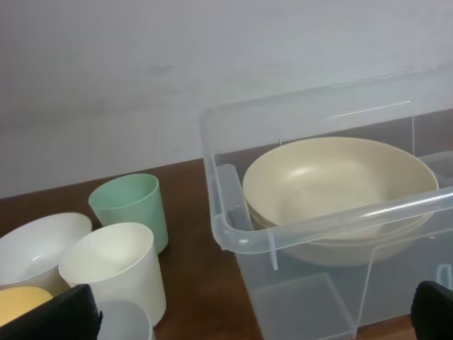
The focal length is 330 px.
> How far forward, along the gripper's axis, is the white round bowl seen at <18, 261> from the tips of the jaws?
Around 24.4 centimeters to go.
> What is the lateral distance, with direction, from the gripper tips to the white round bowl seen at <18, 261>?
29.2 centimeters to the left or so.
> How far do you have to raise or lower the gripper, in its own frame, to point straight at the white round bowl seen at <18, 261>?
Move 18.7 centimeters down.
